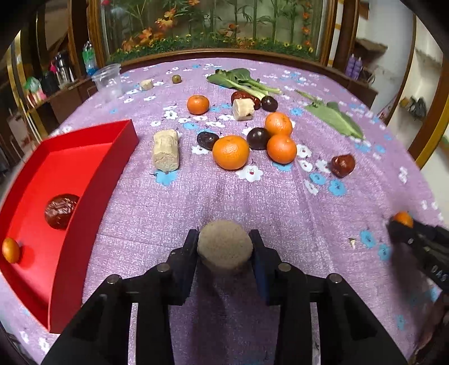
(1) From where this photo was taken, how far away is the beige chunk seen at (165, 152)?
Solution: Roughly 15.4 cm
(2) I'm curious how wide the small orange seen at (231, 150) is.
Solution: Roughly 3.5 cm
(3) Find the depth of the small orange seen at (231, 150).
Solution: Roughly 15.5 cm
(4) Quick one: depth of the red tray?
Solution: Roughly 17.8 cm
